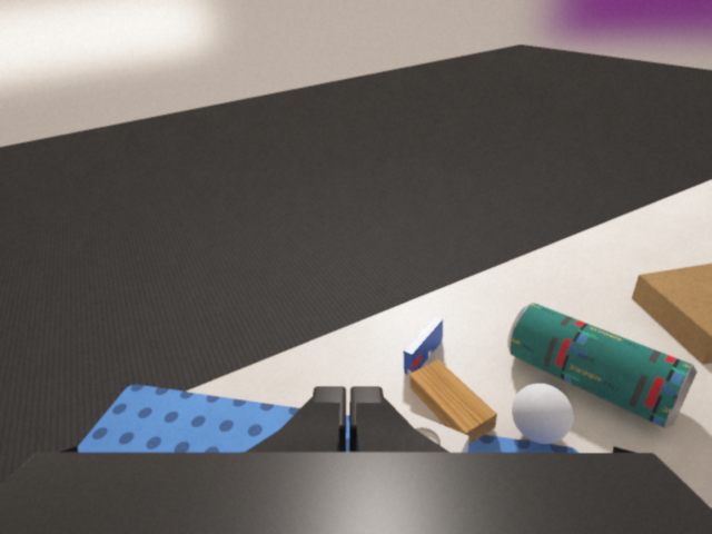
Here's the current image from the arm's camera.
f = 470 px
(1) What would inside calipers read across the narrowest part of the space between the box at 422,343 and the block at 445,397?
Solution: About 1.0 cm.
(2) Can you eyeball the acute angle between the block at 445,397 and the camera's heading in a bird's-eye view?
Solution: About 27°.
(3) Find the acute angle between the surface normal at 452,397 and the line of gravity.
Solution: About 0°.
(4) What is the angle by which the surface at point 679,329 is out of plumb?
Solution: About 0°.
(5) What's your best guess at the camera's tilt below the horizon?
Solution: About 33°.
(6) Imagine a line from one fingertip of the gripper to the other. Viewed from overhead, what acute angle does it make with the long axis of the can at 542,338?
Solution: About 44°.
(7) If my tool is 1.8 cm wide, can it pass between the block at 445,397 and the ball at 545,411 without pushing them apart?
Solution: No.
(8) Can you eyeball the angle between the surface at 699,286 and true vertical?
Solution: About 90°.
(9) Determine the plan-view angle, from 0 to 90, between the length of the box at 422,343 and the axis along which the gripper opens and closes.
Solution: About 52°.
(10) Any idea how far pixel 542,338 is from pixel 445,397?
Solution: About 9.7 cm.
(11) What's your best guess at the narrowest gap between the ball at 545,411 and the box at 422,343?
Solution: About 9.1 cm.
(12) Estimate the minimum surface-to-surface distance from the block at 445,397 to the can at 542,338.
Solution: About 5.8 cm.
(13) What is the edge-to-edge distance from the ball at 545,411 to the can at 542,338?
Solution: About 2.8 cm.
